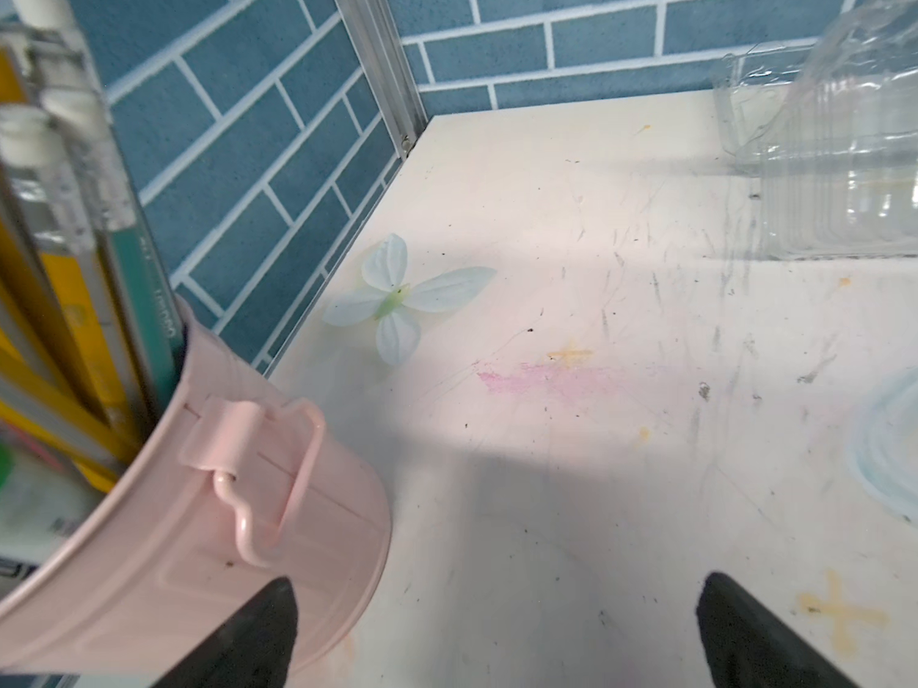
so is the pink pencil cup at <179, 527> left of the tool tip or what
yes
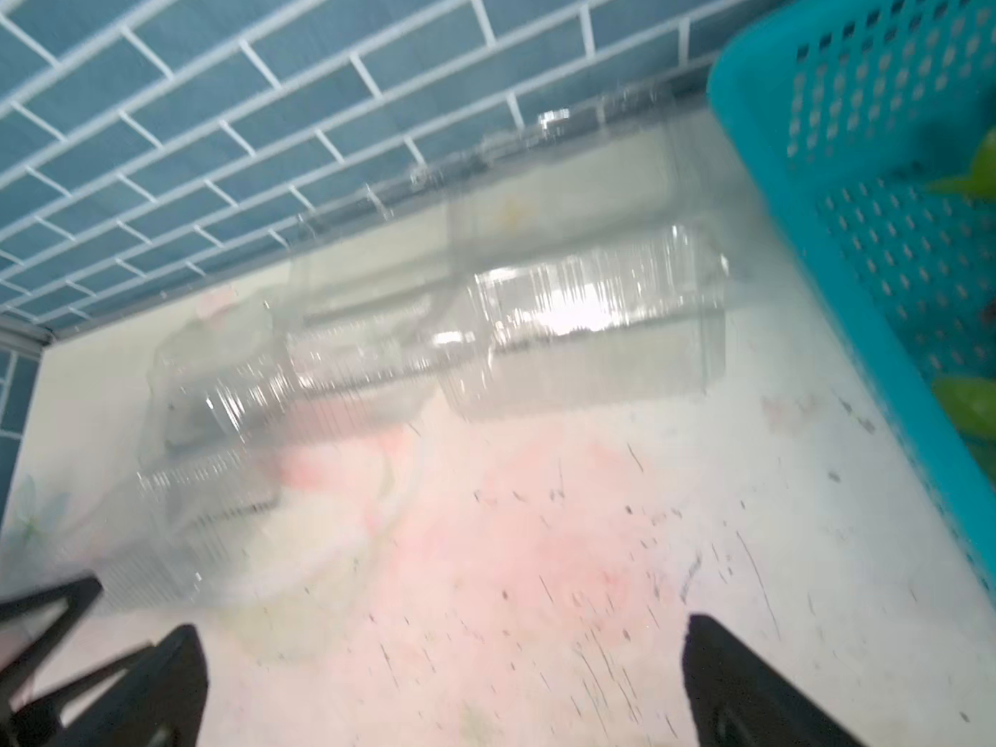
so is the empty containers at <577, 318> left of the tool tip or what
no
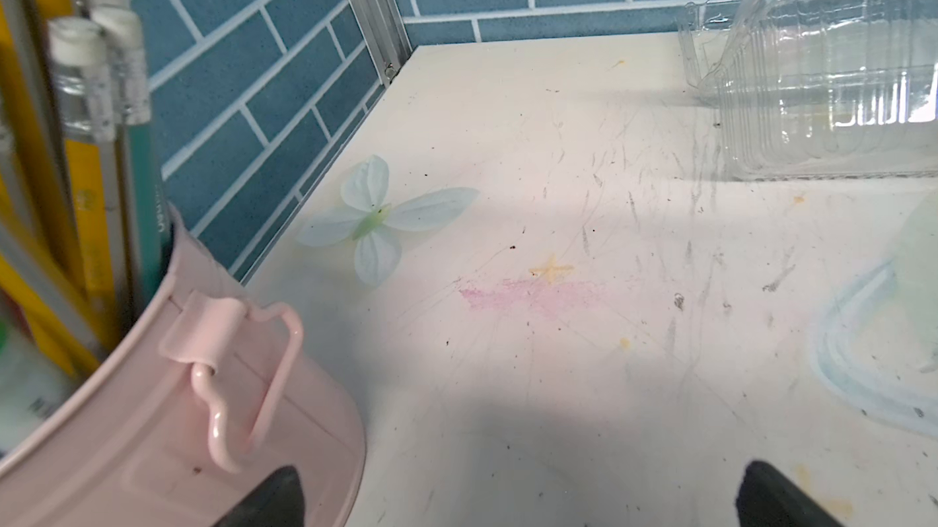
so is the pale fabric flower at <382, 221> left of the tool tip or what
yes
